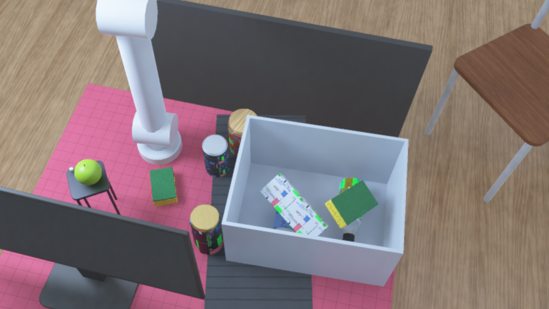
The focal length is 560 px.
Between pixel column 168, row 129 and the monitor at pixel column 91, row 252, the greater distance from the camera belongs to pixel column 168, row 129.
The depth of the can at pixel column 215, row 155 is 1.4 m.
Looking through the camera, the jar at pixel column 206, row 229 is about 1.3 m away.
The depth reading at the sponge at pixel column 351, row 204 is 1.3 m.
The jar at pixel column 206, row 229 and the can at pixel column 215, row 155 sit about 0.2 m from each other.
